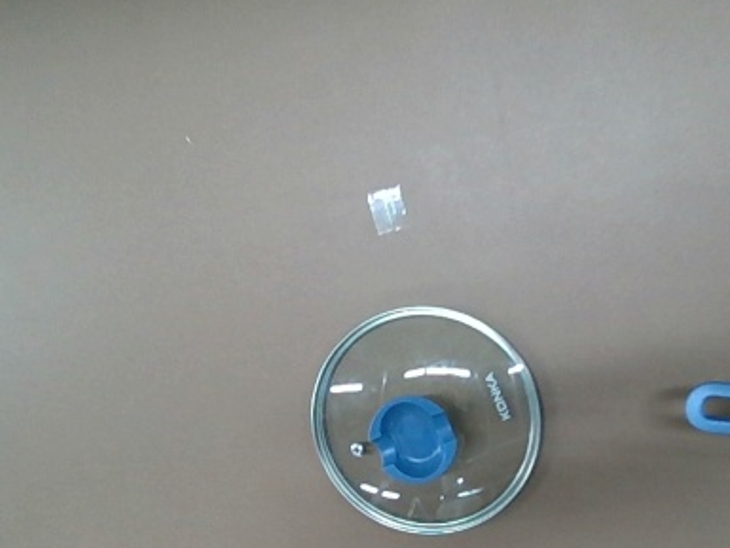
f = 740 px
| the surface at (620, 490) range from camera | 19.9 inches |
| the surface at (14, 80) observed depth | 23.7 inches |
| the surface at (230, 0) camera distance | 22.0 inches |
